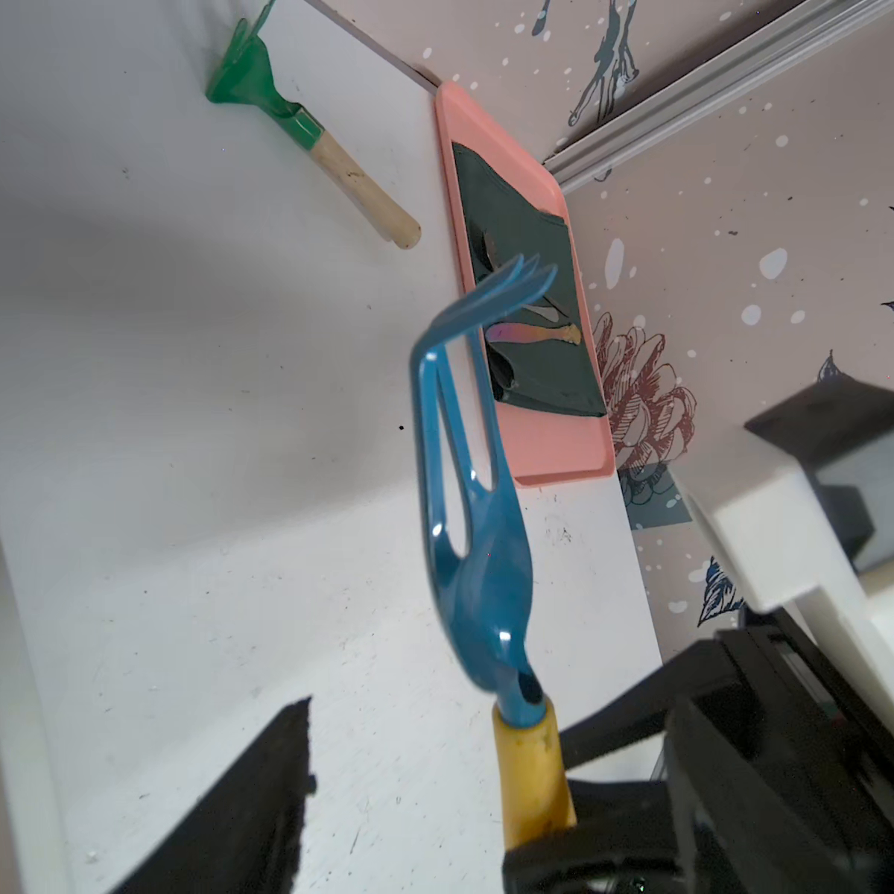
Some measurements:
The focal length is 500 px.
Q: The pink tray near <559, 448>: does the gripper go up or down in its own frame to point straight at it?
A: down
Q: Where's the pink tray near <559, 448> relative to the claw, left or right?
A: right
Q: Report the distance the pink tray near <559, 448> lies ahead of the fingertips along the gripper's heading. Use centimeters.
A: 41.1 centimeters
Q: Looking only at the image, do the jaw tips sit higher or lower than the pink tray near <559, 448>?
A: lower
